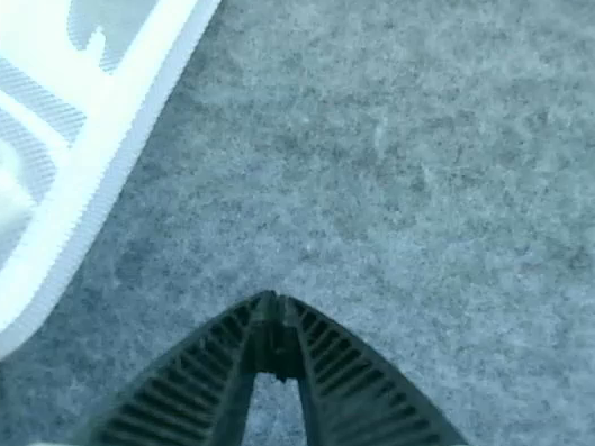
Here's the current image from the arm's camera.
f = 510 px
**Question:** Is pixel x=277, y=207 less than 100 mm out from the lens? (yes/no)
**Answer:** No

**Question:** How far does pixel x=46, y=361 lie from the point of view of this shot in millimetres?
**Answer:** 149 mm

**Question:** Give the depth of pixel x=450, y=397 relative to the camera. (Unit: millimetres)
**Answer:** 143 mm

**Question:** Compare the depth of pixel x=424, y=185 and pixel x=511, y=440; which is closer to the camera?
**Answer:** Pixel x=511, y=440

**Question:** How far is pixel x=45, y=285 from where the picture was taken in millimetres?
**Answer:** 113 mm

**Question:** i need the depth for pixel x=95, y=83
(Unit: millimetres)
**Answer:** 180 mm

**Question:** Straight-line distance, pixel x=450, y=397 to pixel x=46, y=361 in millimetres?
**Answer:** 116 mm

